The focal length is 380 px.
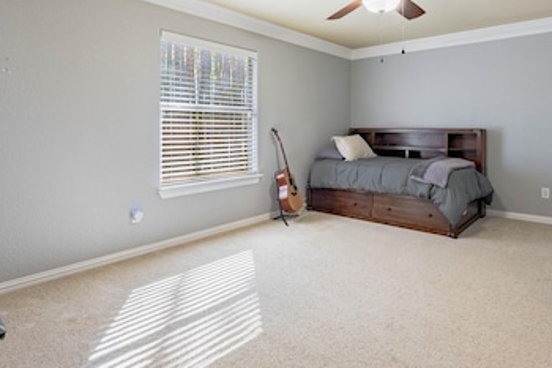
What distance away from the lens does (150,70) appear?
11.4 feet

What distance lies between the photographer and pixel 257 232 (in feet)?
13.8

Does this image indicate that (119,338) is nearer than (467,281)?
Yes

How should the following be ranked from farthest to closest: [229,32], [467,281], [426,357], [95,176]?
[229,32], [95,176], [467,281], [426,357]

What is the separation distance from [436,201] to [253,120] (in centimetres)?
219

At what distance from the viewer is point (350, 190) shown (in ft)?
15.2

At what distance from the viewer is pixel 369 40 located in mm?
4976

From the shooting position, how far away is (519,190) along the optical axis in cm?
429

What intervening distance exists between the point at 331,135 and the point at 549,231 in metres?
2.89

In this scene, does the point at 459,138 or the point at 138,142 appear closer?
the point at 138,142

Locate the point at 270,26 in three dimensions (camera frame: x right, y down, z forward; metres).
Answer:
(-0.04, -1.87, 4.32)

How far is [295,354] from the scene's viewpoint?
79.5 inches

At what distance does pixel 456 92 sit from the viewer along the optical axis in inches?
182

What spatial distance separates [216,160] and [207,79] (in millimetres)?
850

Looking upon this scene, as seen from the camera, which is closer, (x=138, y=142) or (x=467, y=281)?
(x=467, y=281)

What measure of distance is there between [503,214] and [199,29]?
4098mm

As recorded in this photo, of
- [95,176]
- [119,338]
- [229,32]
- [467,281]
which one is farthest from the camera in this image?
[229,32]

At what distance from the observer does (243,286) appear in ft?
9.37

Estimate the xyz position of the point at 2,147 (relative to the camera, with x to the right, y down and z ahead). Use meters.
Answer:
(-1.80, -0.28, 2.81)

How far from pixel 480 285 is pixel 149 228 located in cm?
274

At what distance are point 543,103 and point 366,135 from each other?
7.56ft

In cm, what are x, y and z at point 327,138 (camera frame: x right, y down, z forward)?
(77, -68, 535)

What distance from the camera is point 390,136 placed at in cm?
528
